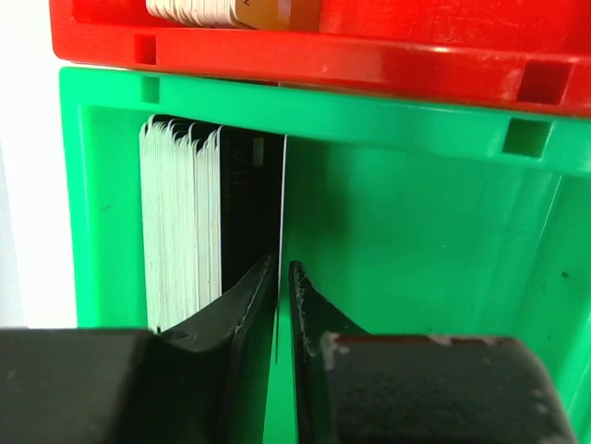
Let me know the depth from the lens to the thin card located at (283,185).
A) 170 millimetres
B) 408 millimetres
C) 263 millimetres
A) 170 millimetres
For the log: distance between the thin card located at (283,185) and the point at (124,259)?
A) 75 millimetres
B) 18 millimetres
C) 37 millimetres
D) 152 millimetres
A) 75 millimetres
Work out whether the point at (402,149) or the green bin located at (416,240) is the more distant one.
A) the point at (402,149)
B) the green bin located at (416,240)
B) the green bin located at (416,240)
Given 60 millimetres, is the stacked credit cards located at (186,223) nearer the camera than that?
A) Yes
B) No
B) No
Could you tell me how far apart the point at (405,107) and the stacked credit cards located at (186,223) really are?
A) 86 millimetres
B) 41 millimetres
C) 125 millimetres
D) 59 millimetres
A) 86 millimetres
